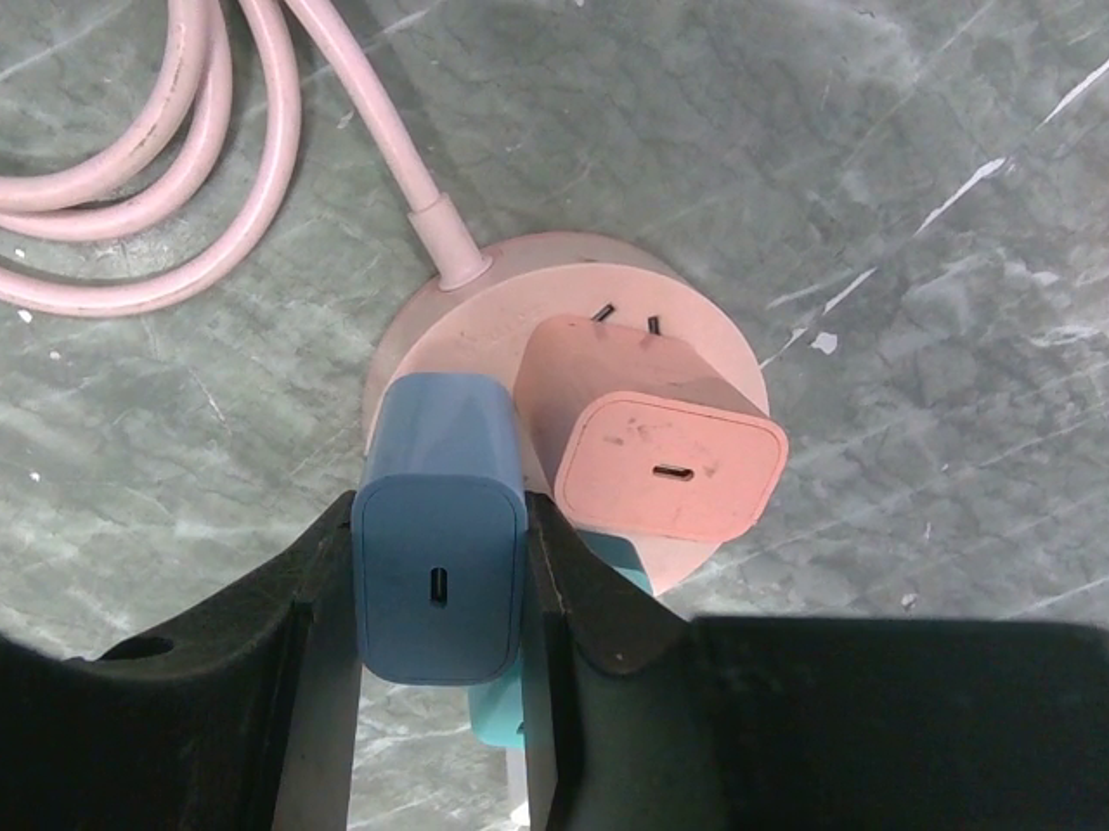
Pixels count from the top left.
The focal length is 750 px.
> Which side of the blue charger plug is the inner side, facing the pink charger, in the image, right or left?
Right
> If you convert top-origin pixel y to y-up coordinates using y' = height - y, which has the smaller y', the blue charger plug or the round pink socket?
The blue charger plug
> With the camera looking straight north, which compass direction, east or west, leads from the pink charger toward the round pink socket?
West
